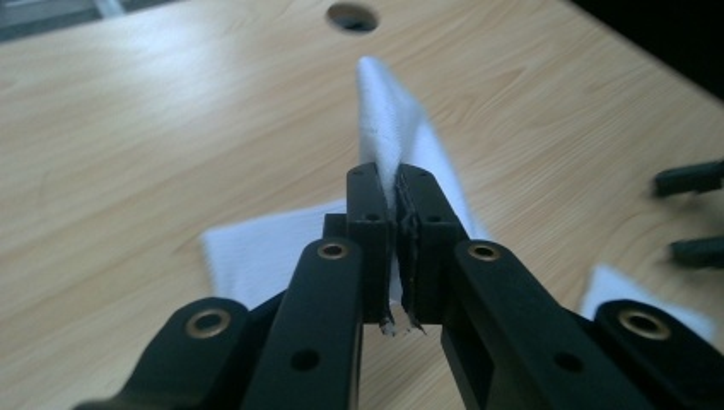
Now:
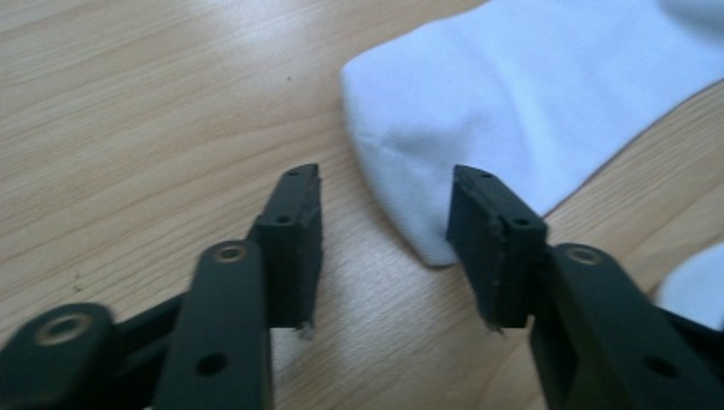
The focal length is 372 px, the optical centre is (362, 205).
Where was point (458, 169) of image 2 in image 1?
on the gripper
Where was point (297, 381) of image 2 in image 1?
out of view
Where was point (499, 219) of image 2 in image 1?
on the gripper
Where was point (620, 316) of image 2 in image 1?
on the gripper
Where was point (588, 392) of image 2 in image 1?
on the gripper
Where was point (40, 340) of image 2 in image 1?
on the gripper
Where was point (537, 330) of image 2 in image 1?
on the gripper
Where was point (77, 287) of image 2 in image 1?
out of view
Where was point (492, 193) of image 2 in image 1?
on the gripper
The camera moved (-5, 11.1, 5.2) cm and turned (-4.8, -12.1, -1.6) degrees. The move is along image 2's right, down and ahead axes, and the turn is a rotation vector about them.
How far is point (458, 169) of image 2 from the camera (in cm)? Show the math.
Match in image 1: it moves with the camera, so can't triangulate
Depth ≈ 9.5 cm
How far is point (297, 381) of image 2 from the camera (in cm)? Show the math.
Match in image 1: out of view, so can't triangulate
Depth ≈ 9.7 cm
